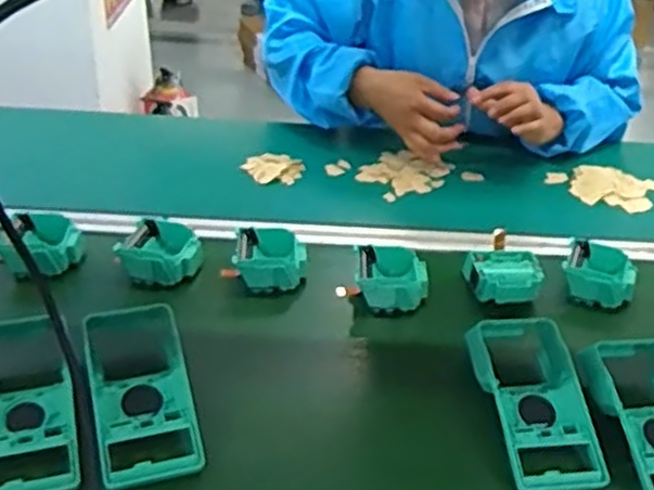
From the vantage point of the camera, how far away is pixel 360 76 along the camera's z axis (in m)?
1.11

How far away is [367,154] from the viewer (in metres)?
1.18

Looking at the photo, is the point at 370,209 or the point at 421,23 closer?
the point at 370,209

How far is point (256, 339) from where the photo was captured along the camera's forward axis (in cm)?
80.9

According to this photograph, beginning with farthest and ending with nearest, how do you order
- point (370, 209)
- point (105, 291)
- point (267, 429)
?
1. point (370, 209)
2. point (105, 291)
3. point (267, 429)

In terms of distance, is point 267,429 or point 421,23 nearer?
point 267,429

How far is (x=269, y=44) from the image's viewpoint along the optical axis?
123.6 cm

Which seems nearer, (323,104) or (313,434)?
(313,434)

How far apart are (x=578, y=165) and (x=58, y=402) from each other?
812mm

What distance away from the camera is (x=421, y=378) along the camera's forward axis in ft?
2.46

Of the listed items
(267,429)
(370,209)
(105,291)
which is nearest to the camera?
(267,429)

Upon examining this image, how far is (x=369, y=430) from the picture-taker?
70.0 cm

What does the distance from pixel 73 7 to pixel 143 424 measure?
1426mm

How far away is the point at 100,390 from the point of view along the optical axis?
2.288ft

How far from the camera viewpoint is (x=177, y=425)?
0.68 m

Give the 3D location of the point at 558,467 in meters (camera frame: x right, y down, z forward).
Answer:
(0.197, 0.190, 0.664)

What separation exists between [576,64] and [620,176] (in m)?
0.19

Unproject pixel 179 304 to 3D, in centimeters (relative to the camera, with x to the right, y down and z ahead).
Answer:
(-15.5, 6.2, 84.1)

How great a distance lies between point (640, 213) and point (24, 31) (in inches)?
56.92

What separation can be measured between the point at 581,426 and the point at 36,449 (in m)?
0.46

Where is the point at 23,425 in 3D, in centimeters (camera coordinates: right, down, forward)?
(-25.2, 15.0, 66.7)

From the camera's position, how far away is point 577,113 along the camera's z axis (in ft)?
3.67

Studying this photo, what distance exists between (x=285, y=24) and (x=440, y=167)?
0.33m
